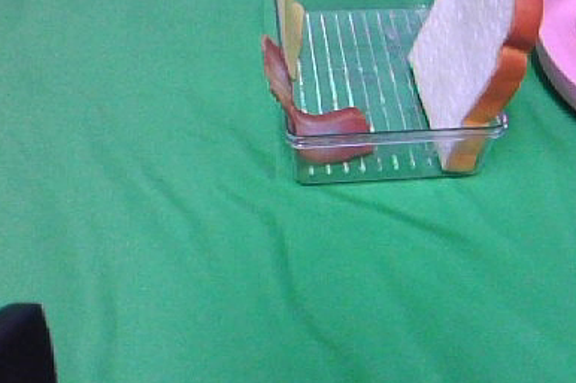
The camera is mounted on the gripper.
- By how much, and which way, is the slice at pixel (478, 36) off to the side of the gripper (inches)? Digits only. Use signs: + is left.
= -3.1
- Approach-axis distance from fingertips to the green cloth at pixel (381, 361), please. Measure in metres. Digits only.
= 0.223
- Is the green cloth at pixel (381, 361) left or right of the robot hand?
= right
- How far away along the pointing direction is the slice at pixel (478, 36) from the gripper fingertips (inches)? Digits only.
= 12.8
